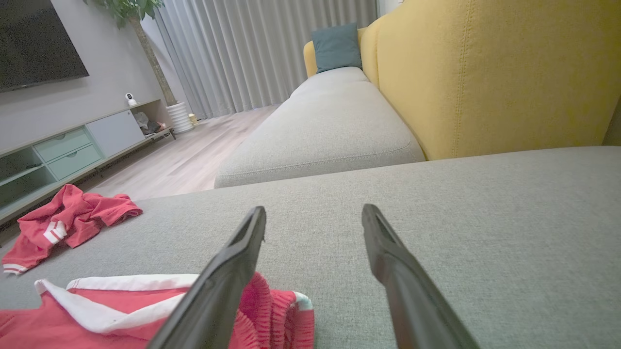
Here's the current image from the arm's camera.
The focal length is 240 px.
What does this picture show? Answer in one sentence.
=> A gripper is held over a grey and yellow sofa with red and white clothing on it, in a living room with a low cabinet, a wall-mounted screen, a potted plant and grey curtains.
hey which is further back, the spot at pixel (152,39) or the spot at pixel (95,303)
=> spot at pixel (152,39)
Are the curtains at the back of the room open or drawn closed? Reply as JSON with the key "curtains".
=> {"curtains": "drawn closed"}
hey which is further back, the spot at pixel (132,157) or the spot at pixel (316,130)
=> spot at pixel (132,157)
which one is more distant the spot at pixel (563,196) or the garment at (97,315)
=> spot at pixel (563,196)
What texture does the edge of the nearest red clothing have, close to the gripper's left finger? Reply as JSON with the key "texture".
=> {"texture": "ribbed"}
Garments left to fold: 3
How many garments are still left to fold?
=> 3 garments
